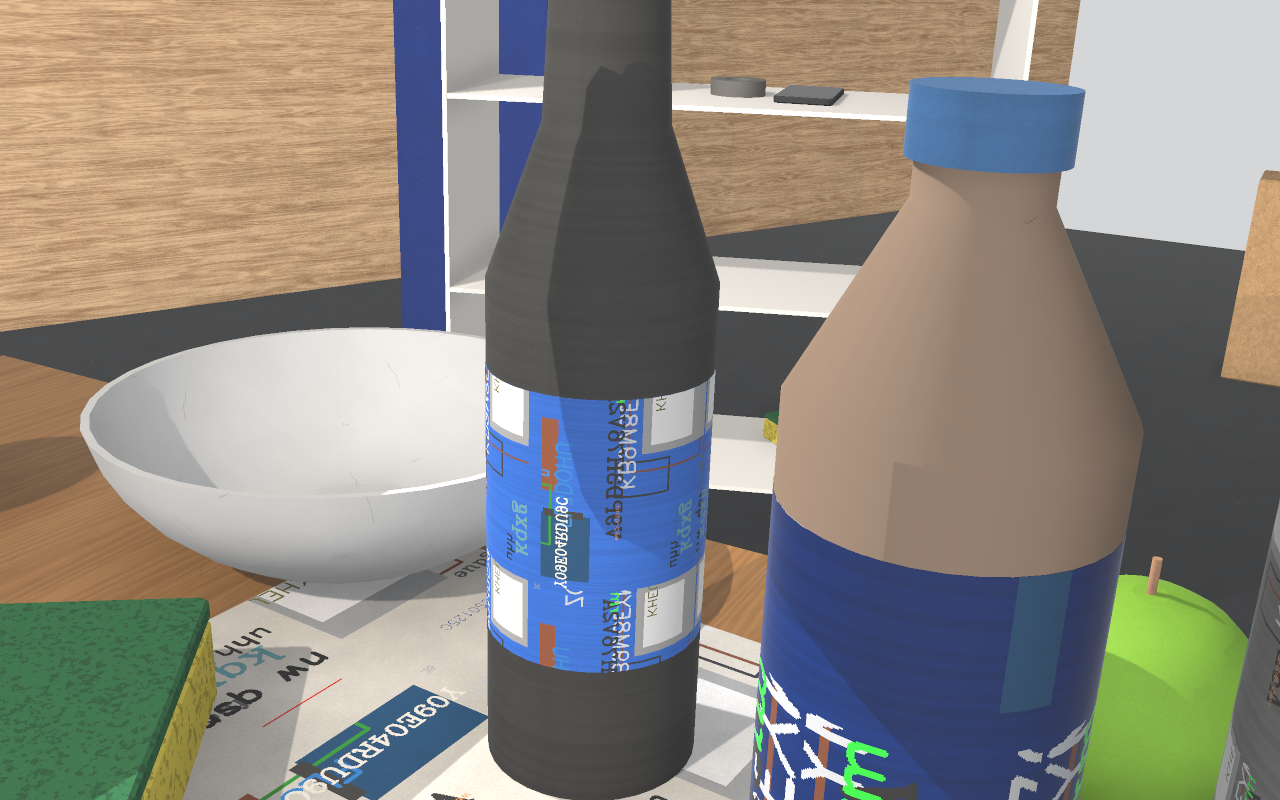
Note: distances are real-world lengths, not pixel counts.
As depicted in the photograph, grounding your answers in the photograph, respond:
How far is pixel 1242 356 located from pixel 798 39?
187.3 cm

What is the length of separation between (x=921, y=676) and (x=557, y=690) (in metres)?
0.131

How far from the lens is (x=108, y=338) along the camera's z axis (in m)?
2.888

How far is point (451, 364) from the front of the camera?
1.824ft

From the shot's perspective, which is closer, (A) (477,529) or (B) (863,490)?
(B) (863,490)

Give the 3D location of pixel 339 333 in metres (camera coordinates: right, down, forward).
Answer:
(-0.132, -0.029, 0.556)

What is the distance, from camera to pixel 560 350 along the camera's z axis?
302 mm

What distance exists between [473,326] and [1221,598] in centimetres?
116.7

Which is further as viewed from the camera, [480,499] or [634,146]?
[480,499]

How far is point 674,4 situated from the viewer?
3.799 m

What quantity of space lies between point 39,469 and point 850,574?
429mm

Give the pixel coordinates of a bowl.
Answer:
(305, 444)

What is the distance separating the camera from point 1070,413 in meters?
0.216

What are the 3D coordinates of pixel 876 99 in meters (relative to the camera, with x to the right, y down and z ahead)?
(0.296, -0.377, 1.590)

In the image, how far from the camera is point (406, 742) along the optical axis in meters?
0.365

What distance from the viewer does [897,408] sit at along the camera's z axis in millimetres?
218

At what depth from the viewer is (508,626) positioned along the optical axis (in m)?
0.336

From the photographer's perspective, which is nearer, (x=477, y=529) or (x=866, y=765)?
(x=866, y=765)
